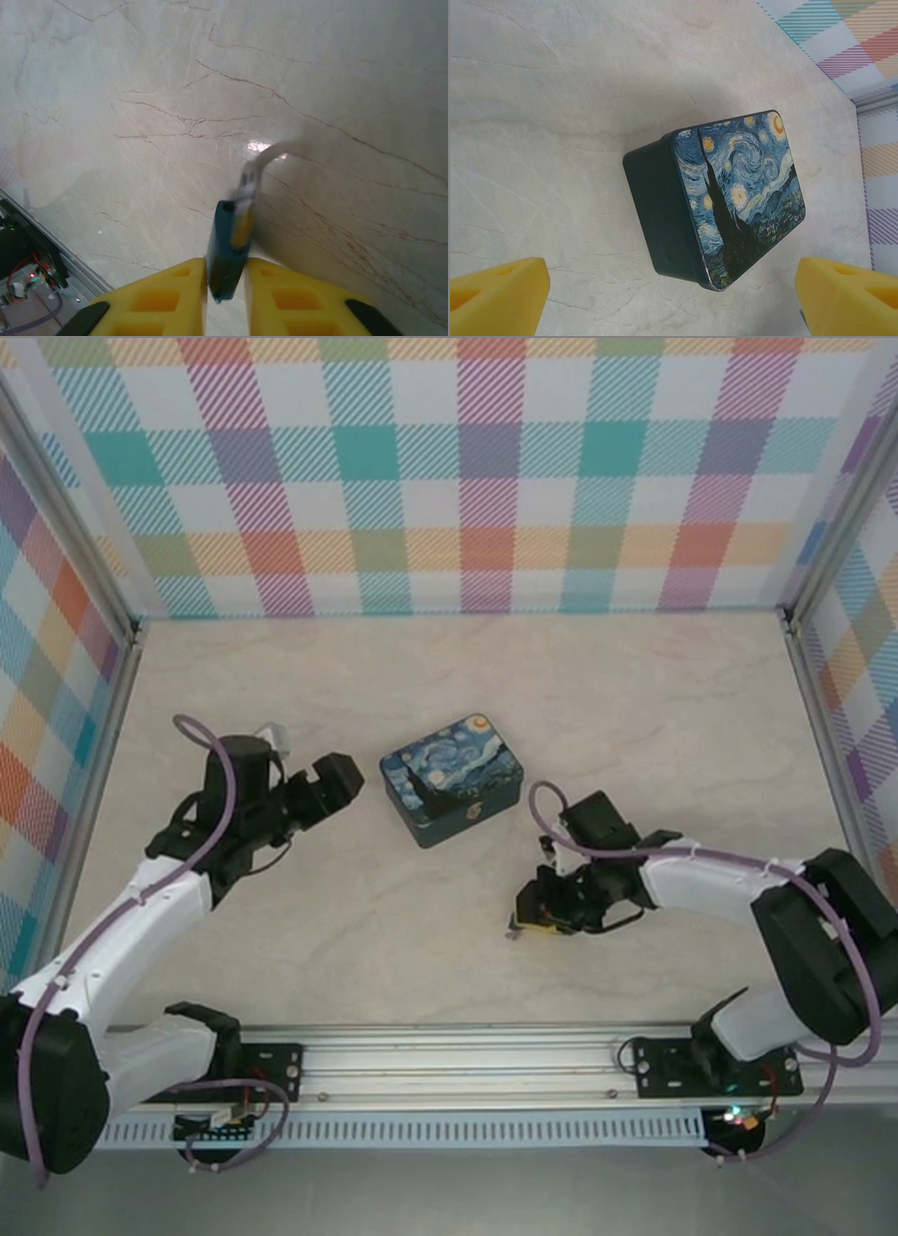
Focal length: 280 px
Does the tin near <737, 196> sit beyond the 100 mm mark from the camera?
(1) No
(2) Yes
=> 2
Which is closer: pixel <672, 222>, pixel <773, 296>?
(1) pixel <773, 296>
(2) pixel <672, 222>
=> 2
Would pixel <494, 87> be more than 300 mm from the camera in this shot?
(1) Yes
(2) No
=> 2
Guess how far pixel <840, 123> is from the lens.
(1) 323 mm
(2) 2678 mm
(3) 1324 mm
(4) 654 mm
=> 4
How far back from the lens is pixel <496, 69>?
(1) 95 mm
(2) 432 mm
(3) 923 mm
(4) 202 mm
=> 4
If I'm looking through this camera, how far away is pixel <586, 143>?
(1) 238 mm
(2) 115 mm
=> 1
